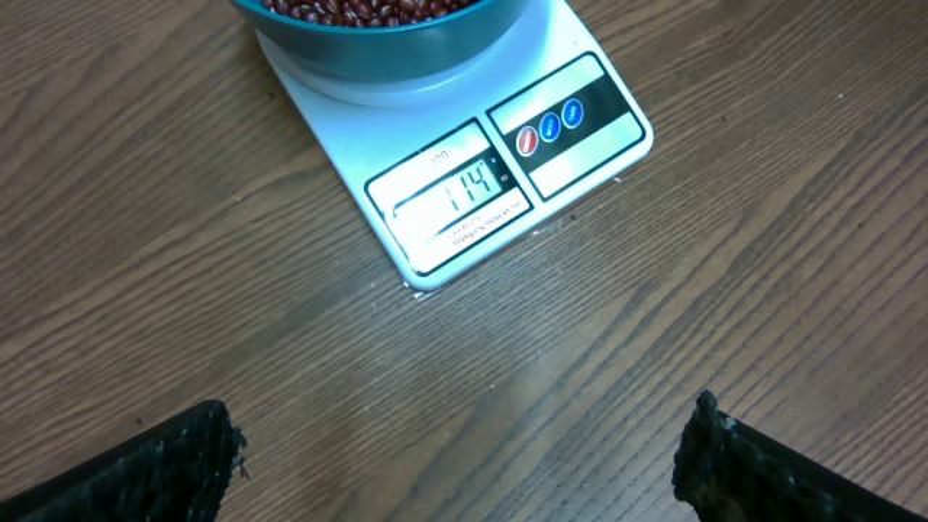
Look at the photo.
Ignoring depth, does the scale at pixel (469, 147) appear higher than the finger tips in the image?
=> Yes.
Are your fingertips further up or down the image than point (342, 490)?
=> The fingertips are further up in the image.
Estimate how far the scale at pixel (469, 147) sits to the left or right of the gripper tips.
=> I'd say 2 millimeters to the right.
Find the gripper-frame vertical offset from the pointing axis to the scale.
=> Around 20 millimeters up, I think.
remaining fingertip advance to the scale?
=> Around 167 millimeters to go.
